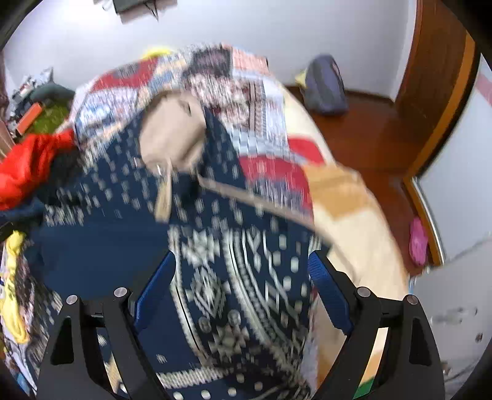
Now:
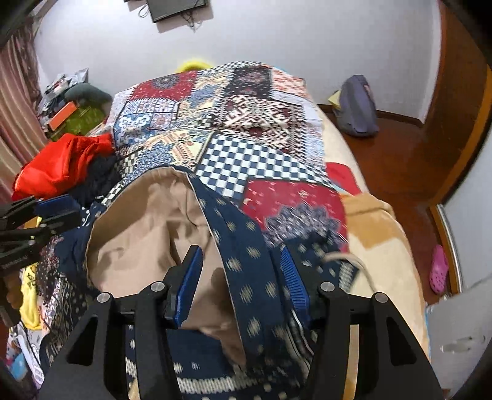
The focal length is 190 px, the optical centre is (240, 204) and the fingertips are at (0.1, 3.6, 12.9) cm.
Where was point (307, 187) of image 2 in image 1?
[267, 161]
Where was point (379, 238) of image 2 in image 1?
[349, 211]
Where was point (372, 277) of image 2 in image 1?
[344, 252]
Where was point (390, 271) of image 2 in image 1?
[364, 245]
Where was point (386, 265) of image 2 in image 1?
[359, 238]
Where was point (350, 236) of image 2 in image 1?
[315, 208]
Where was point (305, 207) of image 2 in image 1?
[265, 181]
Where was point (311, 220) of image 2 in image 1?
[272, 194]
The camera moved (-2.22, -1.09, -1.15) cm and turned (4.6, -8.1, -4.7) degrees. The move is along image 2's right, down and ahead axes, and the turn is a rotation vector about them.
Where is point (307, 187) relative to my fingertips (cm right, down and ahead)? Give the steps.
Same point in image 1: (267, 161)
Lens distortion: too large to triangulate
Depth by eye ~ 29.1 cm
Right of the camera ~ 10.7 cm
Down from the camera ~ -2.6 cm
From the fingertips = (right, down, depth) - fingertips = (10.7, -2.6, 29.1) - (0.1, 3.6, 12.9) = (10.6, -6.2, 16.2) cm
Would closing now pinch that exact spot? no
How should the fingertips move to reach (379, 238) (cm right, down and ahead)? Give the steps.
Same point in image 1: (349, 211)
Lens distortion: too large to triangulate
Depth by eye ~ 21.9 cm
Right of the camera ~ 20.3 cm
Down from the camera ~ 5.0 cm
From the fingertips = (right, down, depth) - fingertips = (20.3, 5.0, 21.9) - (0.1, 3.6, 12.9) = (20.2, 1.4, 9.0) cm
Would closing now pinch that exact spot? no
